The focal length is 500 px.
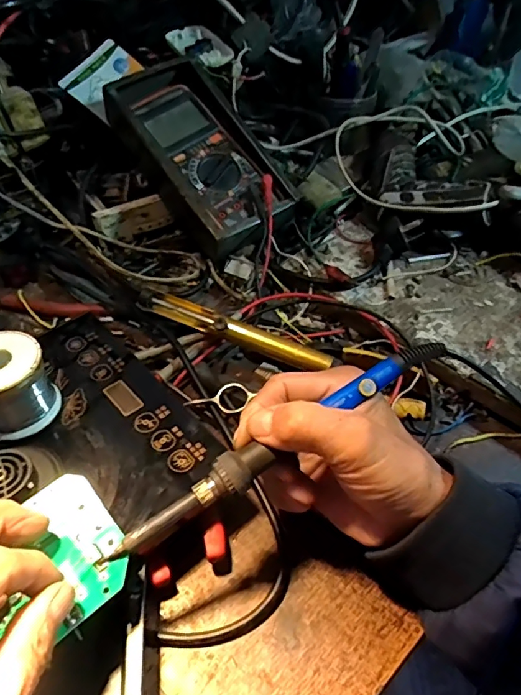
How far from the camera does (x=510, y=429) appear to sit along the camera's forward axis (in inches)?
15.32

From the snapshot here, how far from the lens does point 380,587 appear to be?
31.0cm

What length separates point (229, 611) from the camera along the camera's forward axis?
30.0cm

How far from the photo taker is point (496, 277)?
48.2cm

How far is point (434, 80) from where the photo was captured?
65.2 cm

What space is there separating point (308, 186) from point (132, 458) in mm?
377

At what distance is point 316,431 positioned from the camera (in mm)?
242

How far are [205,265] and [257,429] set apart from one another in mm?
289

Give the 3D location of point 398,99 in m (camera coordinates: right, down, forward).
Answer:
(0.173, -0.312, 0.624)

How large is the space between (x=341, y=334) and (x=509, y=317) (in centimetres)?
14.7

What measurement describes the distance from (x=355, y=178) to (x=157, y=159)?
0.242m

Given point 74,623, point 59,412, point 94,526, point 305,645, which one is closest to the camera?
point 74,623

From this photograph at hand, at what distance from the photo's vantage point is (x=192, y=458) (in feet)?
1.046

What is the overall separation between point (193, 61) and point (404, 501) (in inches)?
19.55

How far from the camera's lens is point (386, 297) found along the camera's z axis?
1.496 ft

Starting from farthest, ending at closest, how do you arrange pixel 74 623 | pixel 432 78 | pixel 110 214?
pixel 432 78, pixel 110 214, pixel 74 623

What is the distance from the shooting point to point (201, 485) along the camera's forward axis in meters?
0.258

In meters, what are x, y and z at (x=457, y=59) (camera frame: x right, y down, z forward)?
(0.298, -0.436, 0.751)

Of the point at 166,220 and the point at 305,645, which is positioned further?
the point at 166,220

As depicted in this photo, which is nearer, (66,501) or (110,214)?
(66,501)

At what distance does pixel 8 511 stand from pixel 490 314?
1.312 feet

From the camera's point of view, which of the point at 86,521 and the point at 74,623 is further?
the point at 86,521

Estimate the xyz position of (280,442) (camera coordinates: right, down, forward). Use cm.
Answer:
(1.0, 4.8, 25.0)
